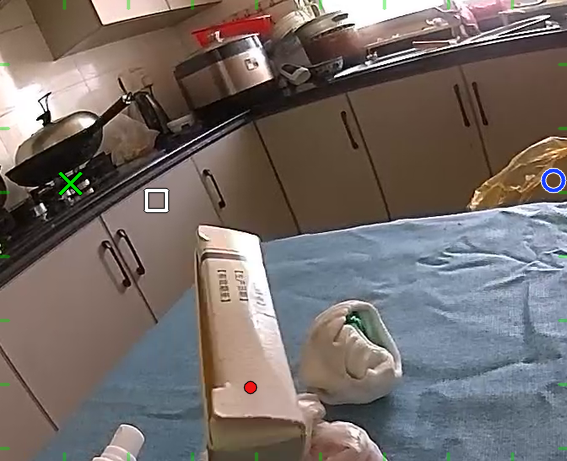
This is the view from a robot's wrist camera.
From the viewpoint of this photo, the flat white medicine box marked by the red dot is 0.07 m away.
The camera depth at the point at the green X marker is 1.39 m.
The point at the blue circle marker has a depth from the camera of 0.89 m.
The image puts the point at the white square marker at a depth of 1.35 m.
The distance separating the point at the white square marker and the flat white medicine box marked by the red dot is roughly 1.32 m.
